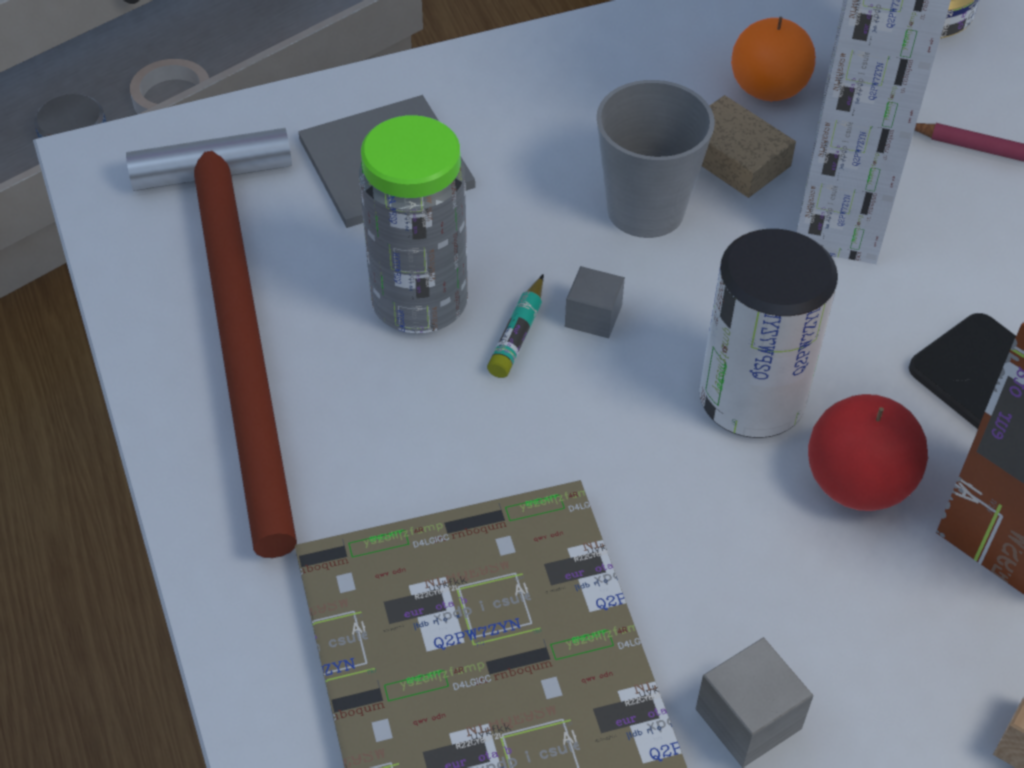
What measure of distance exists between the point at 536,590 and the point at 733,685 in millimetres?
126

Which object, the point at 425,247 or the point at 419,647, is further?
the point at 425,247

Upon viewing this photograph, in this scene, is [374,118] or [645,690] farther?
[374,118]

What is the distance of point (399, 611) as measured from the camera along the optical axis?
33.67 inches

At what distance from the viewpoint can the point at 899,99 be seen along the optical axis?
36.45 inches

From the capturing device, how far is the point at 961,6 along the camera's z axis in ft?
3.793

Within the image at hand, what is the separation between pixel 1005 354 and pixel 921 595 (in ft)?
0.616

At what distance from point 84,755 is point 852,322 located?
1050 millimetres

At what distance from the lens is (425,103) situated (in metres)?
1.119

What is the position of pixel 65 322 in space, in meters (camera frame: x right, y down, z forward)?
(-0.590, -0.081, 2.049)

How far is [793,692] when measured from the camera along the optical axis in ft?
2.613

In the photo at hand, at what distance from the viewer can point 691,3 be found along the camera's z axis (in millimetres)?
1205

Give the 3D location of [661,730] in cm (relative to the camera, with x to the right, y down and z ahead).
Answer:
(7.8, 18.1, 81.2)

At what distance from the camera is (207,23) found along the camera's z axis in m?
2.089

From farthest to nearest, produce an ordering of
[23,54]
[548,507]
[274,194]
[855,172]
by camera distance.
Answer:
[23,54] → [274,194] → [855,172] → [548,507]

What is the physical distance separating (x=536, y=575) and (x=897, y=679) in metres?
0.205

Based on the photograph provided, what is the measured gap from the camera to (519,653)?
84.0cm
